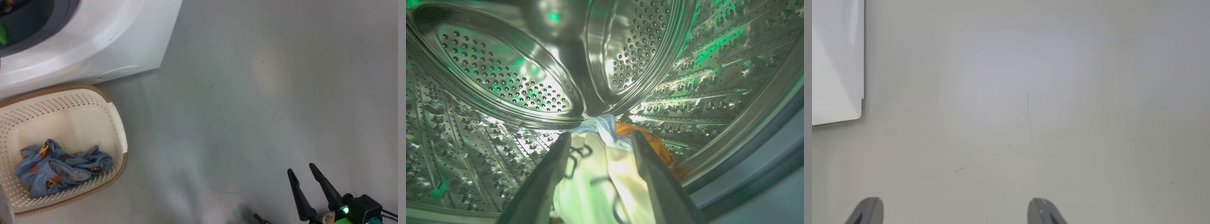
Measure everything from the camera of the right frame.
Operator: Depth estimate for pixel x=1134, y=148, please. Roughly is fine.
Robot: The depth is 49 centimeters.
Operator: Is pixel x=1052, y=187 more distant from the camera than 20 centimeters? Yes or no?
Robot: Yes.
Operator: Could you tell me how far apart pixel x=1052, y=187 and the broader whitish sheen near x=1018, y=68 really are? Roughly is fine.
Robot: Somewhere around 19 centimeters.
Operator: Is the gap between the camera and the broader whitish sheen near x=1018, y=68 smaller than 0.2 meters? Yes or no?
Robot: No.
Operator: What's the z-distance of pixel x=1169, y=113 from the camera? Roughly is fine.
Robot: Roughly 52 centimeters from the viewpoint.
